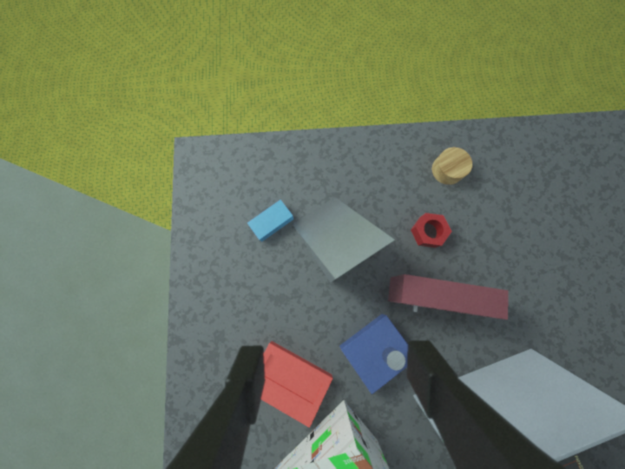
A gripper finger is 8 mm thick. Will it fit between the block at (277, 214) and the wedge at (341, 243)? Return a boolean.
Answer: false
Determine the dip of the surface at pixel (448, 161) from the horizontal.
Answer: 0 degrees
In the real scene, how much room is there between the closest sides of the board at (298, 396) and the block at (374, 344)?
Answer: 26 mm
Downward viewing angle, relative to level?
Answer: 79 degrees
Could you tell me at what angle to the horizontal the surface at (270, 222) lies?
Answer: 0 degrees
